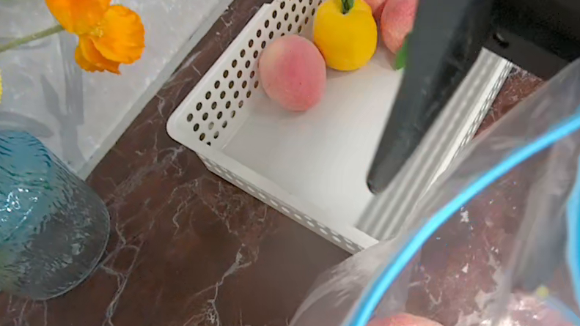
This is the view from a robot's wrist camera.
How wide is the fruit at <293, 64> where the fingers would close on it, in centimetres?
7.1
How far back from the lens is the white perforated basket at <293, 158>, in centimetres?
53.3
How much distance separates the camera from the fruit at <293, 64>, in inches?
20.2
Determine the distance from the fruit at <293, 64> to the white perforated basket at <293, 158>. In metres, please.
0.093
